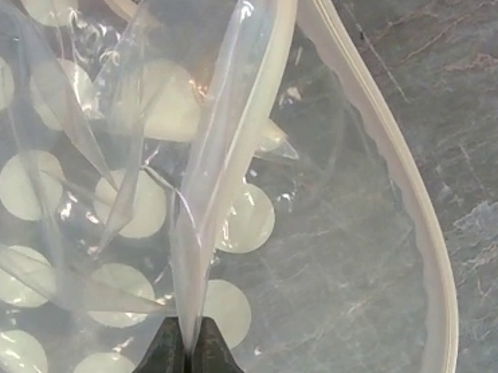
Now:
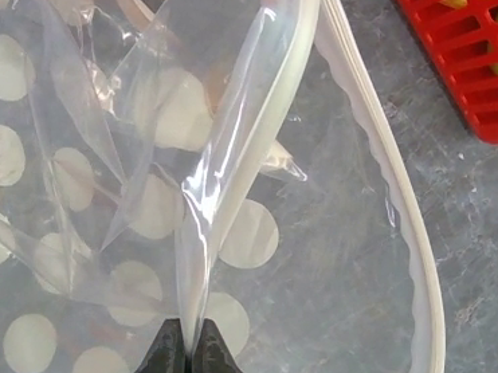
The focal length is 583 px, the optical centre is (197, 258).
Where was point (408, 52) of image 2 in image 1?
out of view
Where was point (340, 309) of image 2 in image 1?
out of view
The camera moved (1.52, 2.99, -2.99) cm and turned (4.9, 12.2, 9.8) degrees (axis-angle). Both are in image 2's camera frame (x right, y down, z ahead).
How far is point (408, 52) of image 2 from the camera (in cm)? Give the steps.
Same point in image 1: out of view, so can't triangulate
Estimated depth ≈ 36.1 cm
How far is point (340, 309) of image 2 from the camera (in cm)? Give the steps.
Same point in image 1: out of view, so can't triangulate
Estimated depth ≈ 35.7 cm
